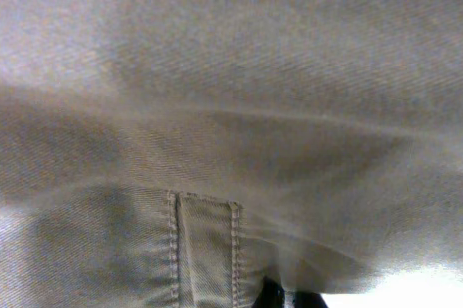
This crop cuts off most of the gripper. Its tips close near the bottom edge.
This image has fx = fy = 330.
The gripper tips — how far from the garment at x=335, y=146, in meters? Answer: approx 0.049 m
